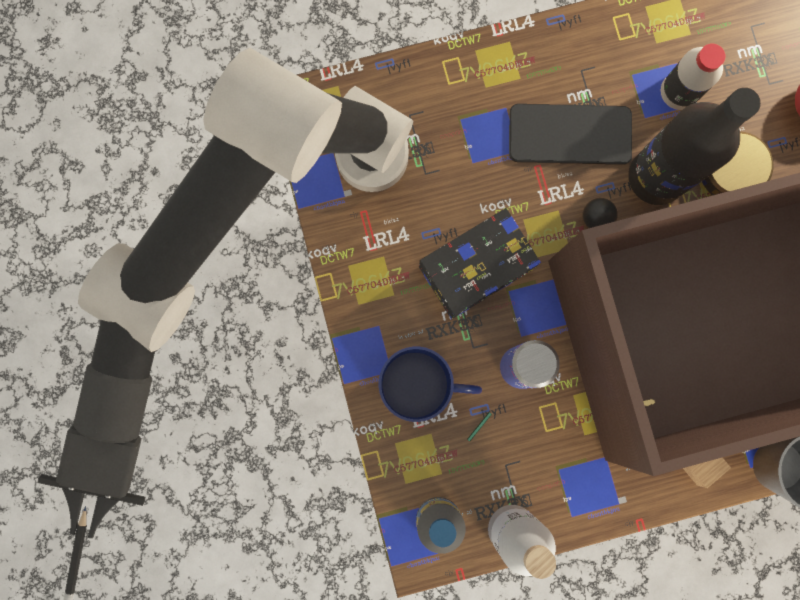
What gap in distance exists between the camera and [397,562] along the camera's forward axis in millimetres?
1139

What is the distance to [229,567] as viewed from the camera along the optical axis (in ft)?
5.80

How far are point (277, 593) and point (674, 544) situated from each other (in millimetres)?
765

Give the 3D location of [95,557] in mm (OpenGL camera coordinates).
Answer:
(-582, -493, -1770)

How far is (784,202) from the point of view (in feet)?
3.69

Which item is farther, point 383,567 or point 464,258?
point 383,567

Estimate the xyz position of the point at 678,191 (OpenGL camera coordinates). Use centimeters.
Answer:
(33.3, 13.0, -110.5)

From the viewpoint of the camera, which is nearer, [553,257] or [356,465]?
[553,257]

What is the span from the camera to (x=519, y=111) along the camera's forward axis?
1.19 meters

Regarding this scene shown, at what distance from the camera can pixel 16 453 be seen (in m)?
1.79

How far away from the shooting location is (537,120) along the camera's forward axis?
118.7 cm

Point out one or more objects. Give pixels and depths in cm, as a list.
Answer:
- bottle (693, 76): 110.2 cm

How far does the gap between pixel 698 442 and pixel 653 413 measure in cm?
14.9

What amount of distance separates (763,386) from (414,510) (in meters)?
0.46

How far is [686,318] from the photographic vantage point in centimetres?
116.7

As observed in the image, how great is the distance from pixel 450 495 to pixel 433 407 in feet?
0.36

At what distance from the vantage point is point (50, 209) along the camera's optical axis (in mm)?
1838

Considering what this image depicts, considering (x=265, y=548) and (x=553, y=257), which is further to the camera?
(x=265, y=548)
